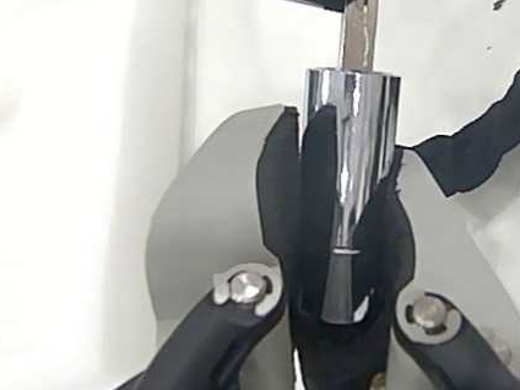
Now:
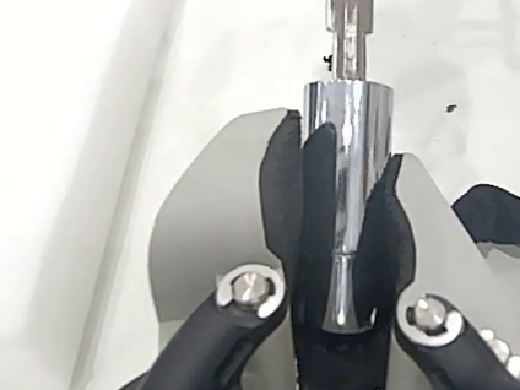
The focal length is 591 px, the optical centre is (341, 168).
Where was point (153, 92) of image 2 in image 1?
[191, 77]
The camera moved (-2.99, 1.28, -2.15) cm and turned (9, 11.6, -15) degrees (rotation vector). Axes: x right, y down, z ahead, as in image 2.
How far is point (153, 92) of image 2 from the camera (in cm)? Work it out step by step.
Match in image 1: (191, 77)
Lens distortion: small
Corrected for the turn = (191, 77) rotated by (-9, -11.6, 15) degrees = (79, 113)
Parallax in x = 79 - 153 = -74 px
Pixels from centre = 79 - 341 = -262 px
Depth = (focal length × move right - pixels from centre × move ahead) / parallax = (591 × (-2.99) - (-262) × (-2.15)) / (-74) = (-1767.09 - 563.3) / (-74) = -2330.39 / (-74) = 31.5 cm
